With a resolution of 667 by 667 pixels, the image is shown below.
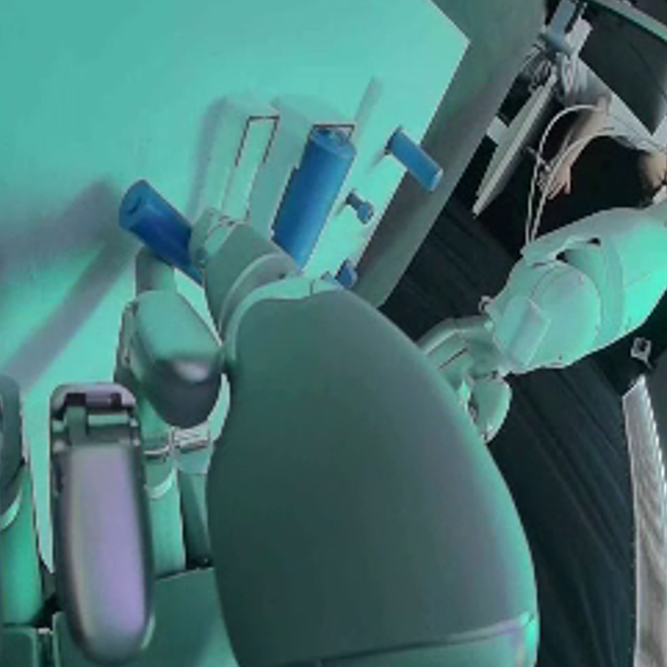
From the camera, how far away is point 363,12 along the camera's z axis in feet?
0.534

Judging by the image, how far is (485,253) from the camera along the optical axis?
7.248 ft

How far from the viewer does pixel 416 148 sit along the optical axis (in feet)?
0.861

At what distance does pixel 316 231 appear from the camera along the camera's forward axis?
0.188m

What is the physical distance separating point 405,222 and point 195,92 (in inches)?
18.01

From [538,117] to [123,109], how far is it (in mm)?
1801

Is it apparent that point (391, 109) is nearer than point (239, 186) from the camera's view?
No

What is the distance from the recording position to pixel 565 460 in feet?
5.395

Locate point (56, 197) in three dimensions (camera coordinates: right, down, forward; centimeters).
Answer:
(-8.2, -3.5, 8.9)

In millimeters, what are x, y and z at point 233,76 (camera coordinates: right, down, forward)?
(-34, -78, 124)

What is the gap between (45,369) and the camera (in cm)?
12.0

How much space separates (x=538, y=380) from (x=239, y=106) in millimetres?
1973

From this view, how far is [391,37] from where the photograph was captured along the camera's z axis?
196mm

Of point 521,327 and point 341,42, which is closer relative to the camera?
point 341,42

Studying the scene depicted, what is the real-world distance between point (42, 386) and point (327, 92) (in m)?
0.176

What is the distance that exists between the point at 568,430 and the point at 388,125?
193.8 centimetres

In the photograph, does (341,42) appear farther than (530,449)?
No

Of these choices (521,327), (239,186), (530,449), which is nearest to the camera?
(239,186)

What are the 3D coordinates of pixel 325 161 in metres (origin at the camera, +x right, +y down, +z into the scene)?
(-0.002, -0.061, 0.162)

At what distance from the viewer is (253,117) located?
12.9 cm

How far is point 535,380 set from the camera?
5.761 ft

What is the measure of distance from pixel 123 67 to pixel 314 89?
0.102m

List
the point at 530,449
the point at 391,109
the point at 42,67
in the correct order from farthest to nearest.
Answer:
the point at 530,449, the point at 391,109, the point at 42,67
